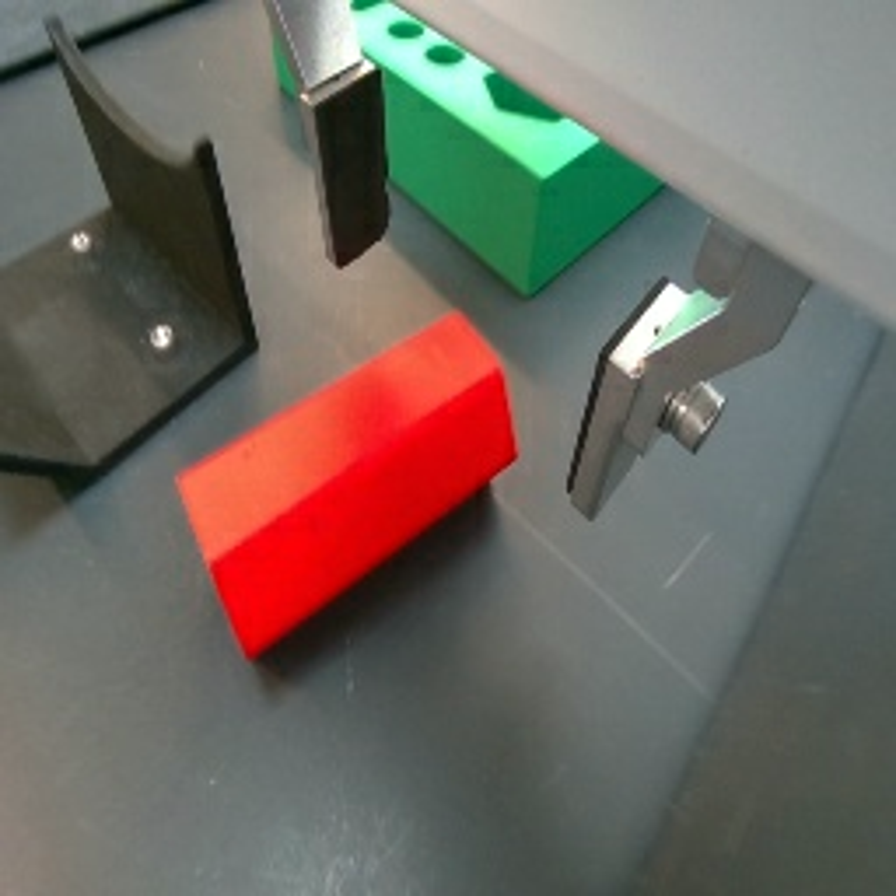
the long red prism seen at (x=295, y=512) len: 0.099 m
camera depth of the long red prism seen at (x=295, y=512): 0.153 m
